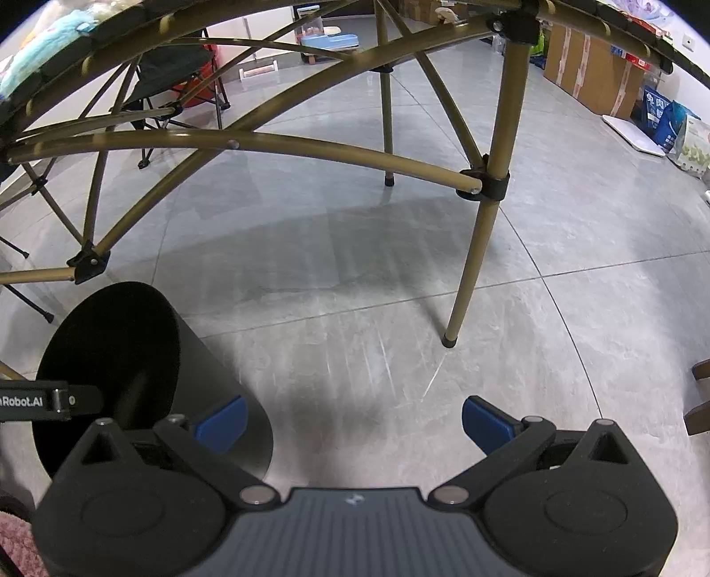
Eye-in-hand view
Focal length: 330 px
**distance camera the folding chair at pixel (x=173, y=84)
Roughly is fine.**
78 cm.

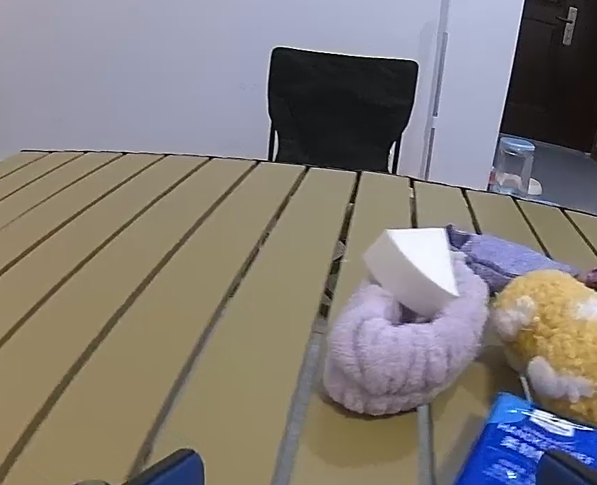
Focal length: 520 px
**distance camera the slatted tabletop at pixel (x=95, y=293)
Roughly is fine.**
32 cm.

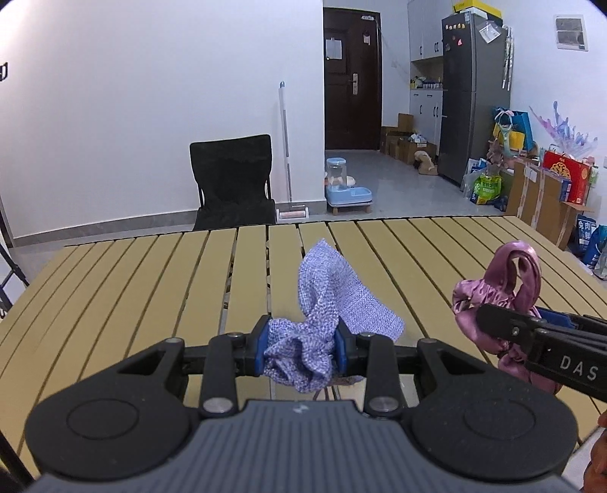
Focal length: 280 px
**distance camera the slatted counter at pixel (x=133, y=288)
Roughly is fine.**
39 cm.

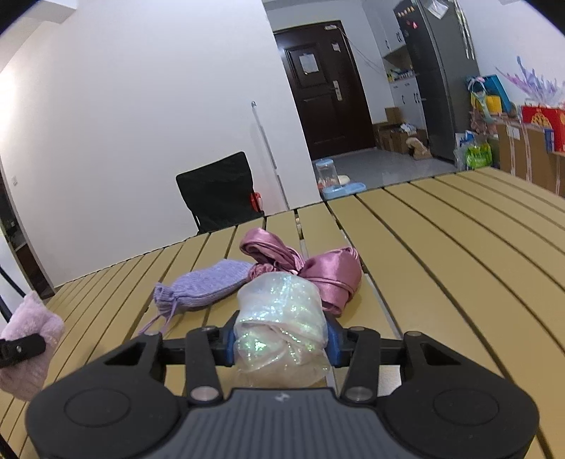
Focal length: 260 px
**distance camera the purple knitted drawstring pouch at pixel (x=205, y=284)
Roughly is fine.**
29 cm.

